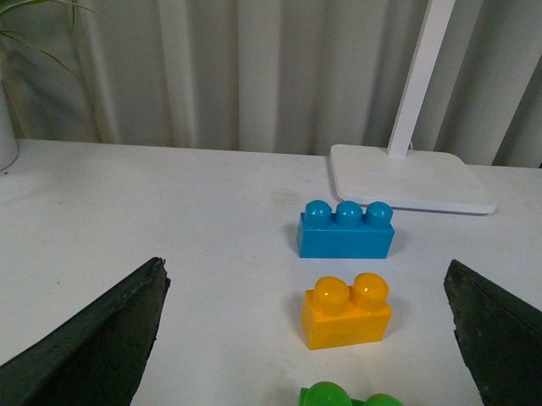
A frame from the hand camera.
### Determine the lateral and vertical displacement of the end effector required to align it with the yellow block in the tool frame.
right 4.4 centimeters / down 13.2 centimeters

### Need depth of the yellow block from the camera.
25.7 centimeters

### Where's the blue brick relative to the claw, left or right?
right

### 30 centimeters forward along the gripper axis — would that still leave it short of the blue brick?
no

